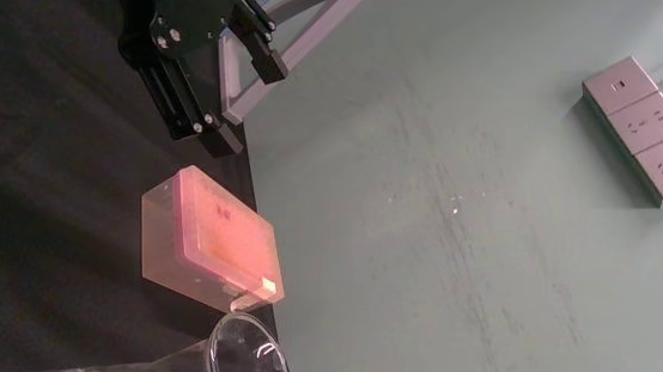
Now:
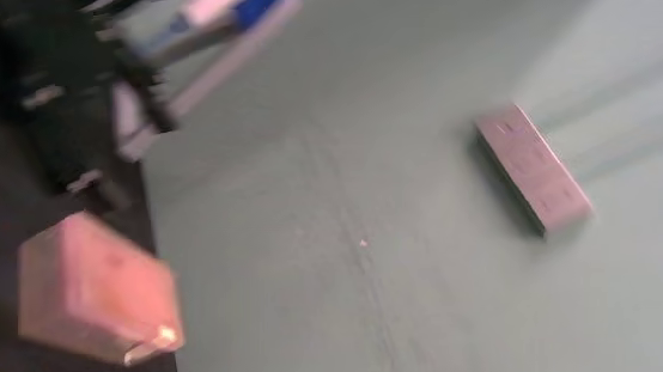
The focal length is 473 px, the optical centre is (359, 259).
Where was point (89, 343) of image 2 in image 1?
[200, 290]
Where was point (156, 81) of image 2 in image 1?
[270, 28]
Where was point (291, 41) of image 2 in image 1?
[385, 4]
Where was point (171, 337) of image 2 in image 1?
[272, 290]
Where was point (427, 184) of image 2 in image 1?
[527, 149]
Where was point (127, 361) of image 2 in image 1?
[233, 310]
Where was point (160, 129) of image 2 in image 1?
[270, 79]
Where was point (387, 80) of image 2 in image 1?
[485, 40]
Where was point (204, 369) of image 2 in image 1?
[296, 330]
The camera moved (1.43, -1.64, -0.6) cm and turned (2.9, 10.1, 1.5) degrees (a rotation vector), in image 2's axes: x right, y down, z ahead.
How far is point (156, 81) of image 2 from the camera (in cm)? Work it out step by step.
Match in image 1: (270, 28)
Lens distortion: small
Corrected for the turn = (270, 28) rotated by (-2.9, -10.1, -1.5) degrees = (177, 50)
Parallax in y = 50 - 81 = -31 px
Pixels from centre = 50 - 259 = -209 px
Depth = (focal length * move down - pixels from centre * move ahead) / parallax = (473 * (-1.64) - (-209) * (-0.6)) / (-31) = (-775.72 - 125.4) / (-31) = -901.12 / (-31) = 29.1 cm
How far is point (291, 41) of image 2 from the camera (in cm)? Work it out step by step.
Match in image 1: (385, 4)
Lens distortion: small
Corrected for the turn = (385, 4) rotated by (-2.9, -10.1, -1.5) degrees = (295, 33)
Parallax in y = 33 - 41 = -8 px, too small to triangulate
Depth ~ 113.5 cm
